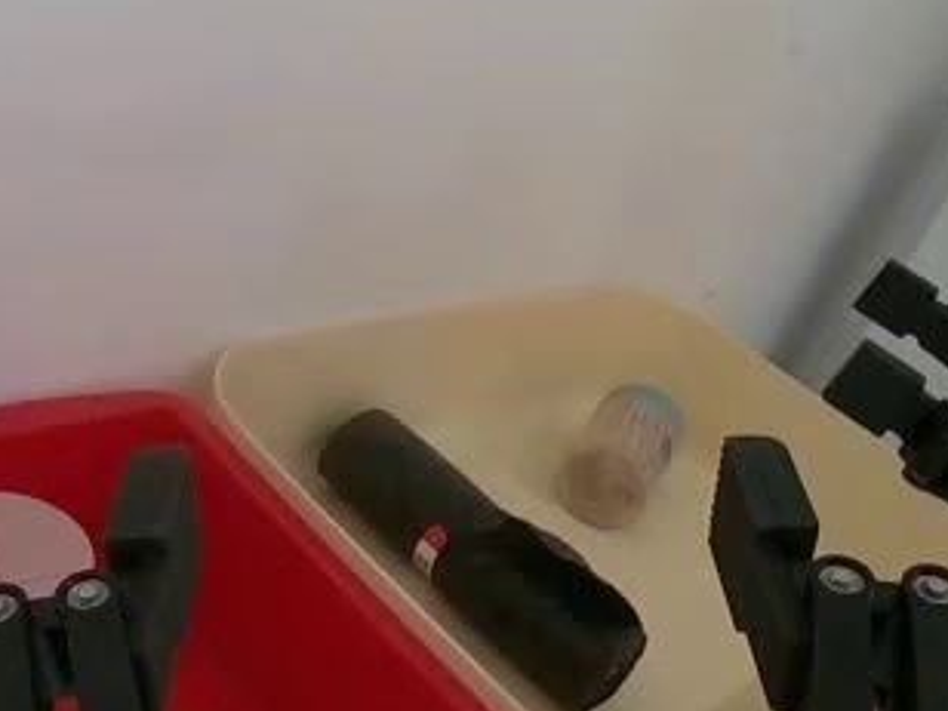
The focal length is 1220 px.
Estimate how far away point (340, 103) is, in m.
0.466
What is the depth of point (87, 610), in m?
0.148
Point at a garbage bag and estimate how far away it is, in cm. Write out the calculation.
Location: (503, 574)
Edge pixels: (341, 422), (621, 682)
Apparent size = sqrt((621 - 341)**2 + (682 - 422)**2) = 382 px
Actual size ~ 17.5 cm
Distance = focal length * actual size / apparent size = 1220 * 17.5 / 382 = 55.9 cm
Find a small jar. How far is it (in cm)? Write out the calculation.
Location: (626, 447)
Edge pixels: (582, 521), (661, 389)
Apparent size = sqrt((661 - 582)**2 + (521 - 389)**2) = 154 px
Actual size ~ 9.0 cm
Distance = focal length * actual size / apparent size = 1220 * 9.0 / 154 = 71.3 cm
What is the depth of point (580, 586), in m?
0.536
